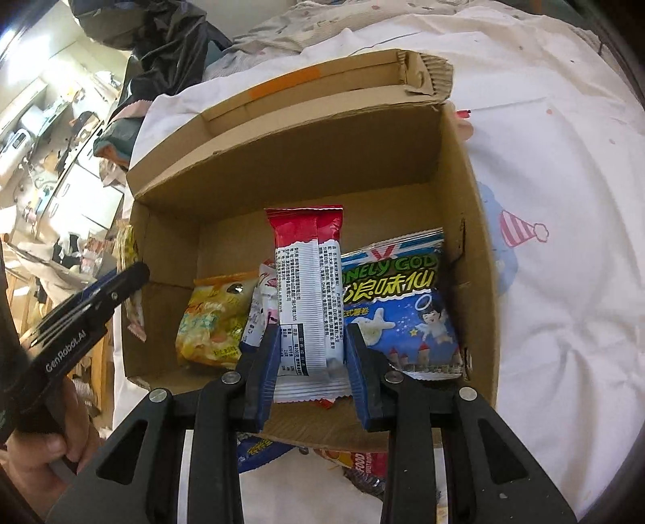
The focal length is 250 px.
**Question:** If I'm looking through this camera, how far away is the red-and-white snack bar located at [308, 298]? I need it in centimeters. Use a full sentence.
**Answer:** The red-and-white snack bar located at [308, 298] has a depth from the camera of 11.9 centimeters.

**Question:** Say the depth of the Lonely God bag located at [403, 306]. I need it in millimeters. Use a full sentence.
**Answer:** The distance between the lens and the Lonely God bag located at [403, 306] is 146 millimeters.

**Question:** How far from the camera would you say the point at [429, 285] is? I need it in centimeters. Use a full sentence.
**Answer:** Relative to the camera, the point at [429, 285] sits at a depth of 14.5 centimeters.

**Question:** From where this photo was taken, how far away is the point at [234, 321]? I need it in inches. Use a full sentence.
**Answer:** Along the camera's viewing axis, the point at [234, 321] is 8.4 inches out.

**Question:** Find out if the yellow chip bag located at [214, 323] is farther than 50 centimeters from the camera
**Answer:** no

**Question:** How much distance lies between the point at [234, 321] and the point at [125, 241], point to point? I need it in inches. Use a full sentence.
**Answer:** From the point at [234, 321] to the point at [125, 241] it is 4.6 inches.

